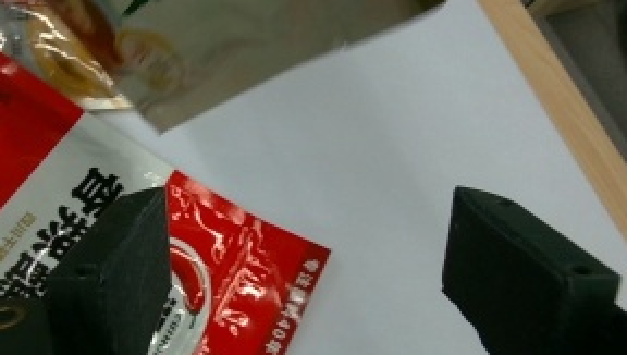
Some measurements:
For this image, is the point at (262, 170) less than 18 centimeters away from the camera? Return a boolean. False
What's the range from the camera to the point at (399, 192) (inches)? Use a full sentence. From the lens, the point at (399, 192) is about 12.7 inches away.
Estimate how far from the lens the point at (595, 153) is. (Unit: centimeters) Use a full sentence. Seen from the camera, the point at (595, 153) lies at a depth of 45.1 centimeters.
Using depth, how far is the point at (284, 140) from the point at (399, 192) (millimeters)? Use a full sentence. The direct distance between the point at (284, 140) and the point at (399, 192) works out to 86 millimeters.
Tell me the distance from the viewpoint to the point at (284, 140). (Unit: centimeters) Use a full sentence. From the lens, the point at (284, 140) is about 30.4 centimeters away.
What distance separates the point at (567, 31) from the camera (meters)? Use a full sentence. From the lens, the point at (567, 31) is about 1.579 meters away.
